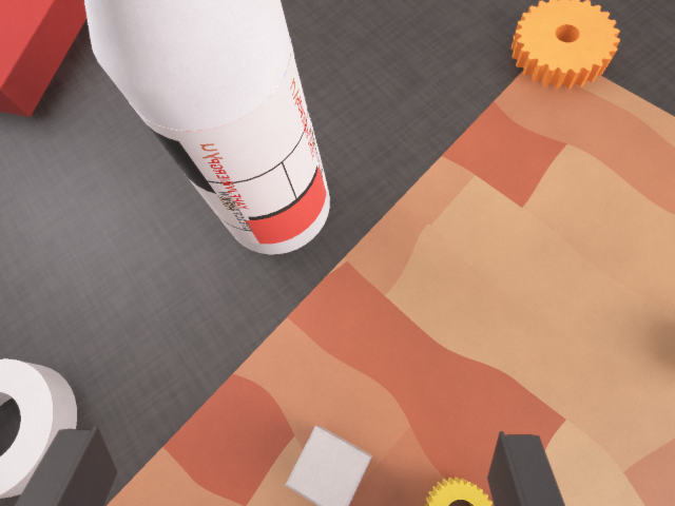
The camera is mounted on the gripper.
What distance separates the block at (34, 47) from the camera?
Close to 31.1 cm.

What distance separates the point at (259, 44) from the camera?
Close to 14.5 cm.

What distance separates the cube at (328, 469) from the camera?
Close to 20.1 cm.

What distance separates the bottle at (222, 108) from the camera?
Close to 15.3 cm.

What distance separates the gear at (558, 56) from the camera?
Close to 27.7 cm.

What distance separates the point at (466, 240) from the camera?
Close to 25.8 cm.

